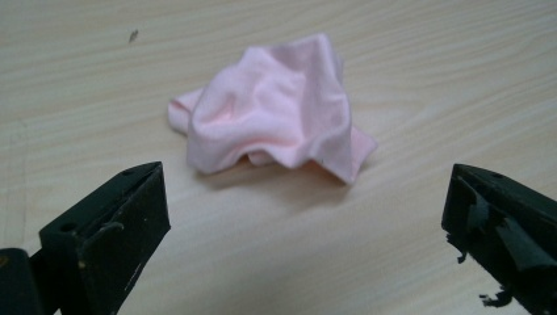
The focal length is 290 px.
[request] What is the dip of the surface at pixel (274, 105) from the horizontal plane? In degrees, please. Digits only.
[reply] 17
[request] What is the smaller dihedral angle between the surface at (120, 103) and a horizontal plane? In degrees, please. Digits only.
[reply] 0
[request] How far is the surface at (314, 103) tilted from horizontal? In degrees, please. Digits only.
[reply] 44
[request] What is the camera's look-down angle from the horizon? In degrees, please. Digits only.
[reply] 59
